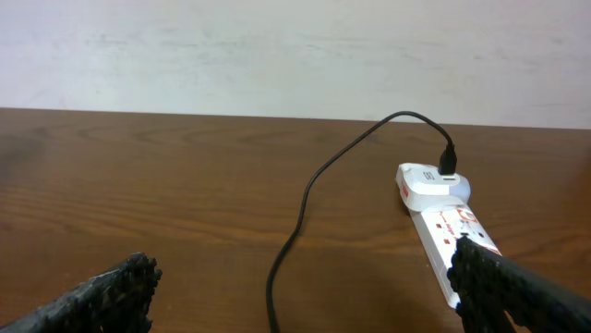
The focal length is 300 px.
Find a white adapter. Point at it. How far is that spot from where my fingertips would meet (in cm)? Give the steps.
Where the fingertips would meet: pixel (292, 275), depth ≈ 9.5 cm
White adapter: pixel (434, 193), depth ≈ 32.2 cm
Ahead = object depth − fingertip depth = 32.2 − 9.5 = 22.7 cm
Right of the fingertips ≈ 15.3 cm
Down from the fingertips ≈ -0.4 cm
Distance = √(ahead² + right² + down²) = √(22.7² + 15.3² + (-0.4)²) = 27.4 cm
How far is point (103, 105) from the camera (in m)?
0.64
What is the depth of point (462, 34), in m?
0.52
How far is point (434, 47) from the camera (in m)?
0.54
